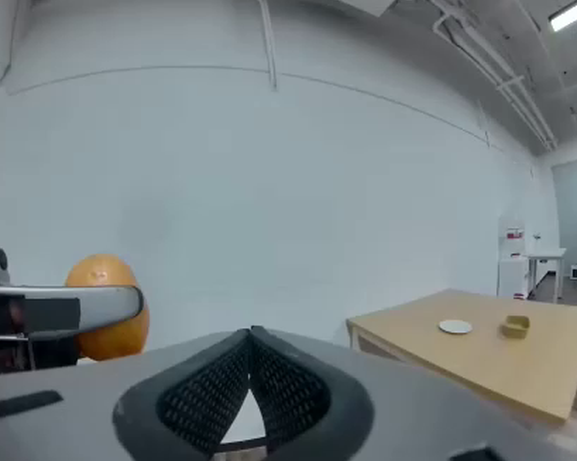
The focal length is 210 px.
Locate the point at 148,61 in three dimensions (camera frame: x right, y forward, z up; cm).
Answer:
(-63.9, 70.2, 81.4)

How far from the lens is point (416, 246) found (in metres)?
1.256

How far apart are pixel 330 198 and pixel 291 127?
390mm

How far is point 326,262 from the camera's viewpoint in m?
1.007

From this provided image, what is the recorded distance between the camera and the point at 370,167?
1.130 m

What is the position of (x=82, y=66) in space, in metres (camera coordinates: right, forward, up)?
(-0.976, 0.570, 0.807)

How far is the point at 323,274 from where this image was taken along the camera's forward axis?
1.000 metres

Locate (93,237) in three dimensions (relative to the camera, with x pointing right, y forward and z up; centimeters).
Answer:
(-75.7, 62.9, -3.8)

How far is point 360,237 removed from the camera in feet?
3.559

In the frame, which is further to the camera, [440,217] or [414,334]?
[440,217]

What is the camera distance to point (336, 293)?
102.6 centimetres

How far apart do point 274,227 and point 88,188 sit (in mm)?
809

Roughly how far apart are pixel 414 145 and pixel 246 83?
3.692ft

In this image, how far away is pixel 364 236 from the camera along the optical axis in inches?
43.16

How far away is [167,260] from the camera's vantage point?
744 mm

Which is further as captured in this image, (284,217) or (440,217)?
(440,217)

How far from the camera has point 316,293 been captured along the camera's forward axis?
38.76 inches

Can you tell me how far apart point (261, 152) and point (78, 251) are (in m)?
0.889

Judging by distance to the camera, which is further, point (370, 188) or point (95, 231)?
point (370, 188)

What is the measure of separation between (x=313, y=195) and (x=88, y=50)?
4.622 ft

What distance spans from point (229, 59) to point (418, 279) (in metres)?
1.648
